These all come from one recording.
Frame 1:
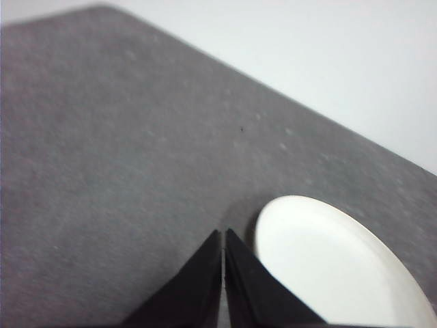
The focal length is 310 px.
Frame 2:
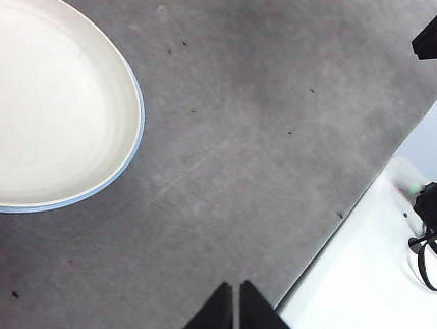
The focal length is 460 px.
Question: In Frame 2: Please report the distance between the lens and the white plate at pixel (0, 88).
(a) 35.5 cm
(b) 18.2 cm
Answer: (a)

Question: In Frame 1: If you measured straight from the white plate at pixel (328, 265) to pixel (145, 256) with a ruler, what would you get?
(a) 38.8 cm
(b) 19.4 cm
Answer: (b)

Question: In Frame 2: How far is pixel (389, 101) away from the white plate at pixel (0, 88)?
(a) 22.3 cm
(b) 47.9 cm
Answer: (b)

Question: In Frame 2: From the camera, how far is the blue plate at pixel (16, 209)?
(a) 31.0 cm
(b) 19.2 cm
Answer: (a)

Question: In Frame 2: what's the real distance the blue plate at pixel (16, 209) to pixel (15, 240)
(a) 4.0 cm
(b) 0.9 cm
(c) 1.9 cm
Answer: (a)

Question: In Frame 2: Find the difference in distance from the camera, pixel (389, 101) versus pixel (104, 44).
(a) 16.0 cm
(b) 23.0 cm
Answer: (b)

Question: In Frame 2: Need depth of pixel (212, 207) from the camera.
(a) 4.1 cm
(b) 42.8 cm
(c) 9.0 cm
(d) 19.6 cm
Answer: (b)

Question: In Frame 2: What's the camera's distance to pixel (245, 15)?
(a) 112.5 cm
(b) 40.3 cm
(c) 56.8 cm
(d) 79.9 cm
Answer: (c)

